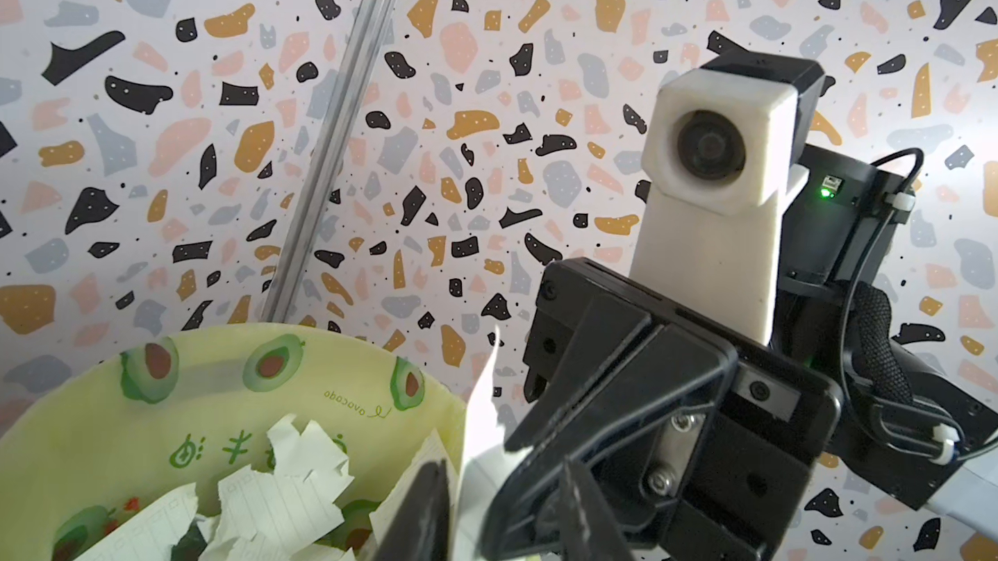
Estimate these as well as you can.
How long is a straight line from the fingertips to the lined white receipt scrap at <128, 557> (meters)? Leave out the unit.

0.311

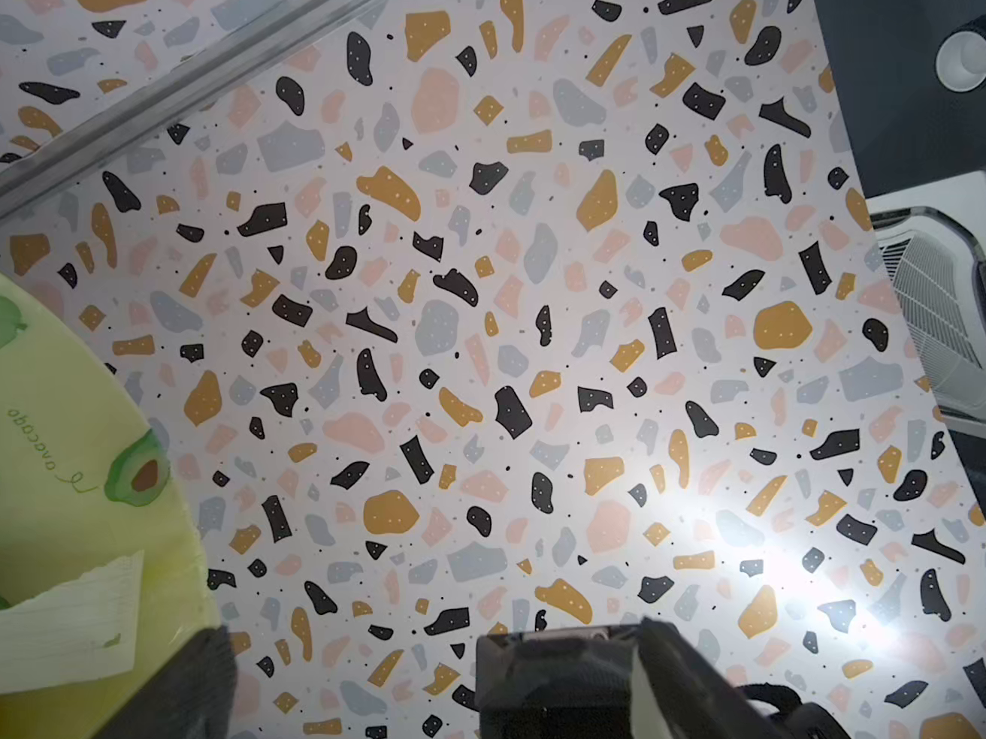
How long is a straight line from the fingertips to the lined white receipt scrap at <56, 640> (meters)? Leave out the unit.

0.229

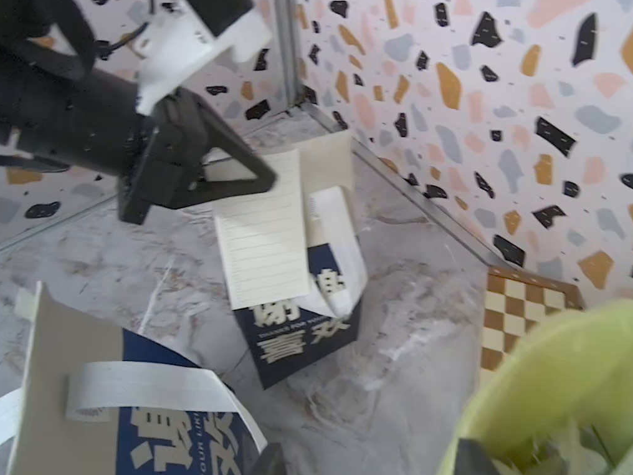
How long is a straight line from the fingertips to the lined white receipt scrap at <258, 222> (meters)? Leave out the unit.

0.247

